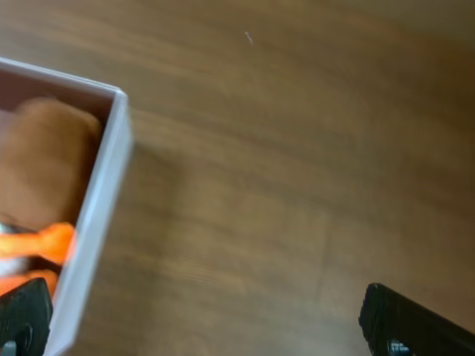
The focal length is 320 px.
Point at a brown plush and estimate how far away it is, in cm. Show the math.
Position in the image: (31, 192)
Endpoints: (20, 226), (60, 102)
Size in the image = √((60 − 20)² + (226 − 102)²) = 130 px
True size ≈ 9.6 cm
Depth = focal length × true size / size in the image = 320 × 9.6 / 130 = 23.6 cm
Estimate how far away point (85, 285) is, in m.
0.268
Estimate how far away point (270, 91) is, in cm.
37.4
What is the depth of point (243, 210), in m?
0.324
